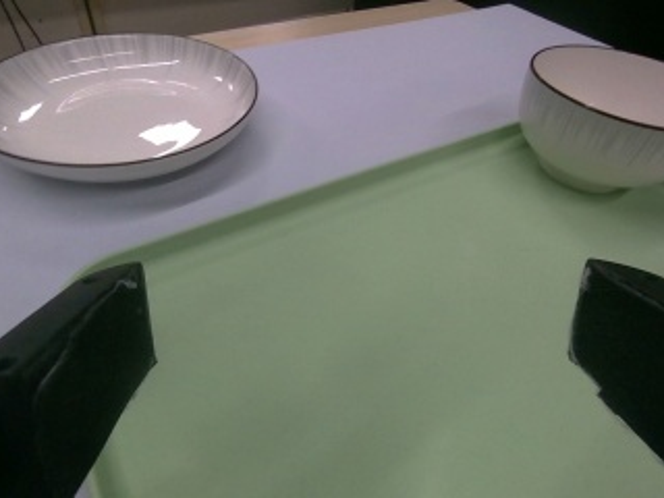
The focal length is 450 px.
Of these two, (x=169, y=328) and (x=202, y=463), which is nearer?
(x=202, y=463)

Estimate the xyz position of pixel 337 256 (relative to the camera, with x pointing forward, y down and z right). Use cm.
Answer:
(24.0, 0.4, 0.2)

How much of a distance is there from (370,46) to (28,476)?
450mm

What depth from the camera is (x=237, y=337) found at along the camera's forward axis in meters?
0.200

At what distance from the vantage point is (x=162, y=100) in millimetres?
325

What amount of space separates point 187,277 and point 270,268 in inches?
1.62

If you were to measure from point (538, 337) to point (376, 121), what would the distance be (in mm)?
200

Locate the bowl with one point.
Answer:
(625,113)

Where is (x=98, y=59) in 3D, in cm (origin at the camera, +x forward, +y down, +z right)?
(33.8, -14.6, -18.0)

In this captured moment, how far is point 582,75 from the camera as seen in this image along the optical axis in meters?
0.325

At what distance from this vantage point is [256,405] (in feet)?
0.588

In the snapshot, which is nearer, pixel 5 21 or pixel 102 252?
pixel 102 252

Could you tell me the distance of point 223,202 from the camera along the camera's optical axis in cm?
26.5

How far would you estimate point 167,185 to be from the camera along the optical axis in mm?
270

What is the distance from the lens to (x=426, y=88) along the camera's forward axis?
39.2 centimetres

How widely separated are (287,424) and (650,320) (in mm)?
136

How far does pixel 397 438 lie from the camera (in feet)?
0.582

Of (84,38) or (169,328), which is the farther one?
(84,38)
